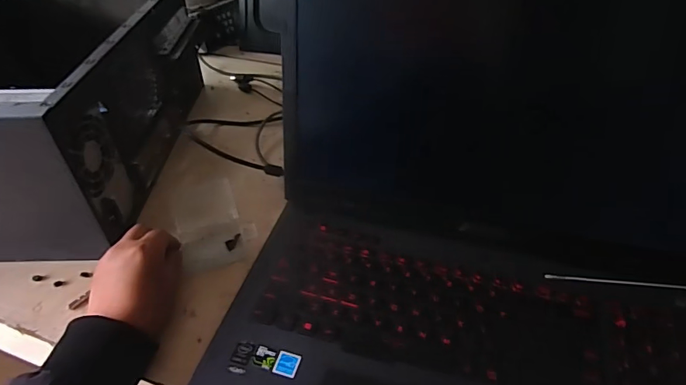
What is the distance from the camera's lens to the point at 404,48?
0.749 metres

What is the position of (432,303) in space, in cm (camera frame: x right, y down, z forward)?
(7.8, 9.7, 38.0)

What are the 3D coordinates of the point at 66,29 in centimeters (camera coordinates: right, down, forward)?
(-44.3, -26.1, 69.2)

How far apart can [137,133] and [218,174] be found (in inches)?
4.38

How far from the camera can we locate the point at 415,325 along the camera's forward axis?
366 millimetres

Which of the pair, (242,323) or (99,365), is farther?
(242,323)

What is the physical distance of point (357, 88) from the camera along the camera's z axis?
78.5 cm

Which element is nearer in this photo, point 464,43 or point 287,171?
point 287,171

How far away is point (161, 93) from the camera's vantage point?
22.52 inches

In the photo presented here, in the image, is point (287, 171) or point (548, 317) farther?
point (287, 171)

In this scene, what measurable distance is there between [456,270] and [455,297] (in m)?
0.030

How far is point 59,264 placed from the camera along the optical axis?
0.466 metres

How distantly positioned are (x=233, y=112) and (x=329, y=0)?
25.6 cm

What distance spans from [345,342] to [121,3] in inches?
25.13

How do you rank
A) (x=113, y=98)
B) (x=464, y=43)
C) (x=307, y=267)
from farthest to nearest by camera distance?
(x=464, y=43)
(x=113, y=98)
(x=307, y=267)

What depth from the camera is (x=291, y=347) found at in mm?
359

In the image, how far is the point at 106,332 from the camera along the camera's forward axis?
0.338 metres

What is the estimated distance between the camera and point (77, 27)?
2.299 ft

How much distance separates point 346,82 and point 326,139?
0.110 m

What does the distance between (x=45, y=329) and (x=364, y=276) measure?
30.5cm

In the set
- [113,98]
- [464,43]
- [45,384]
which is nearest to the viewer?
[45,384]

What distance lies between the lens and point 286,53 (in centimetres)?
38.9

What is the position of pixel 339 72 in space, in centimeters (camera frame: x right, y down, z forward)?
(-0.7, -21.5, 77.7)
